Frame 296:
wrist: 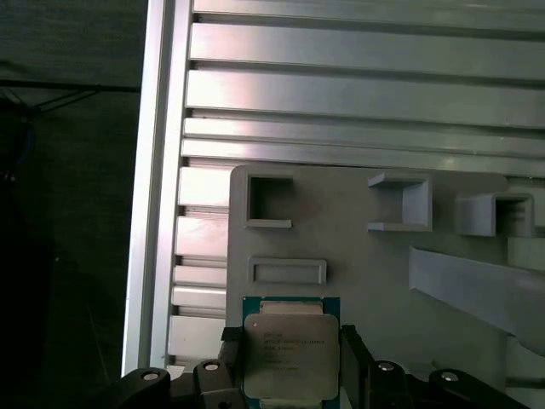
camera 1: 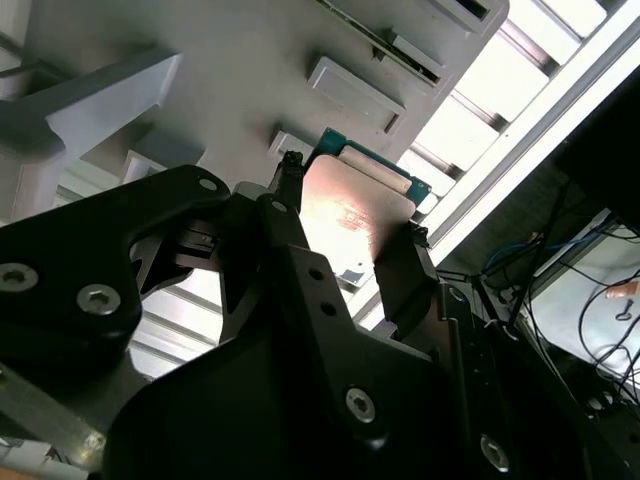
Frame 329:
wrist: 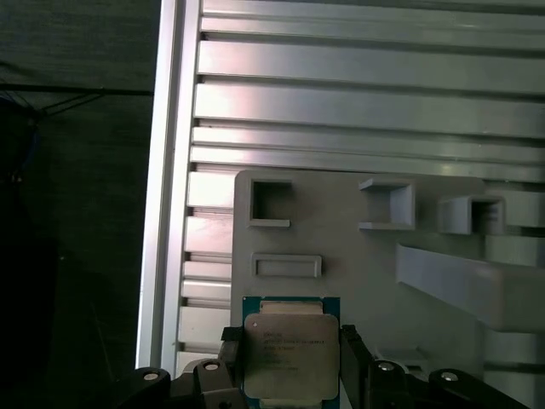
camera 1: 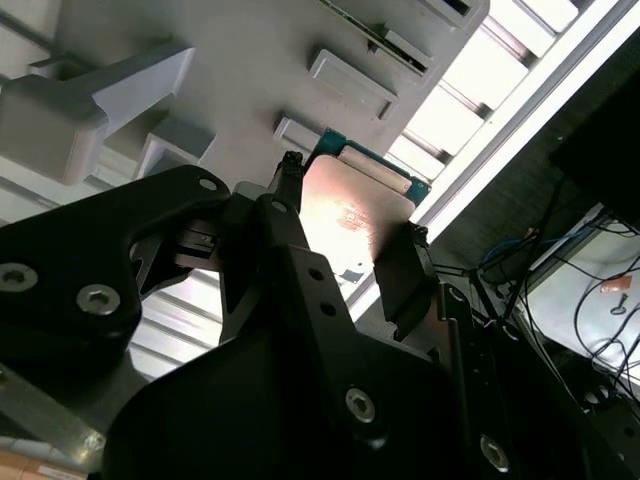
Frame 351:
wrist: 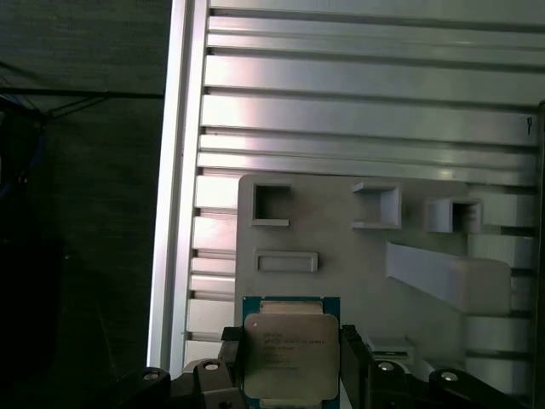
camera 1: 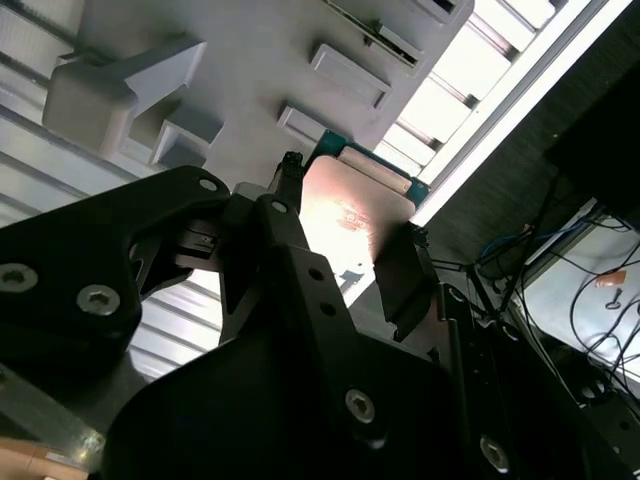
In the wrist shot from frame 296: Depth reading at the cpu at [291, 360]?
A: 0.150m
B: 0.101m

A

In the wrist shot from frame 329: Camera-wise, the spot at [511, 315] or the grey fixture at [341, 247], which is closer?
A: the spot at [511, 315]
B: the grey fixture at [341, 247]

A

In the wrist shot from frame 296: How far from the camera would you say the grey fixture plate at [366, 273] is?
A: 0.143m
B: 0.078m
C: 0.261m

C

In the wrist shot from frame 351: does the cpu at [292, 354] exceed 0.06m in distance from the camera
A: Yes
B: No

A

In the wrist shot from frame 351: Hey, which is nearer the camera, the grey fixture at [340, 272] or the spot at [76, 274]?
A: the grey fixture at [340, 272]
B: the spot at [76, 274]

A

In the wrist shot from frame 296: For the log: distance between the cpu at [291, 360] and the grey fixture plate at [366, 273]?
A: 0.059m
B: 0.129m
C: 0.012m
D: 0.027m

B

